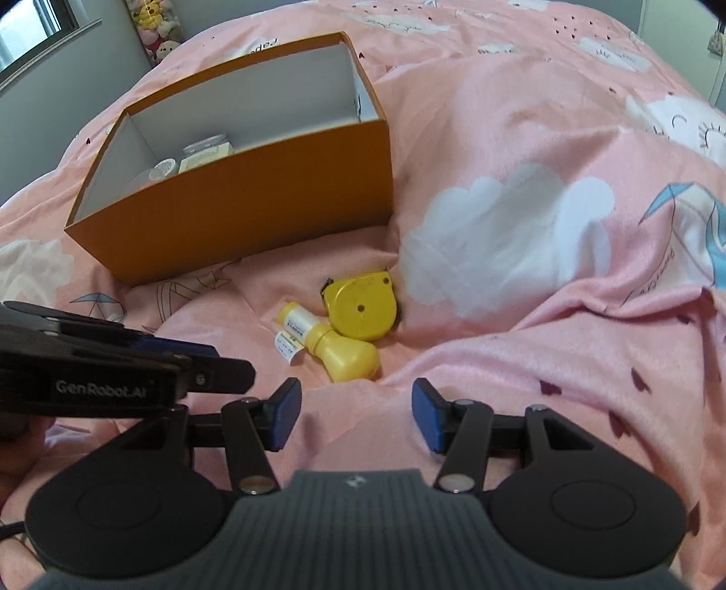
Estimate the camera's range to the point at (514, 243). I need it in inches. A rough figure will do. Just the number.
8
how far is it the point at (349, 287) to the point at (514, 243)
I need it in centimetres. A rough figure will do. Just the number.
12
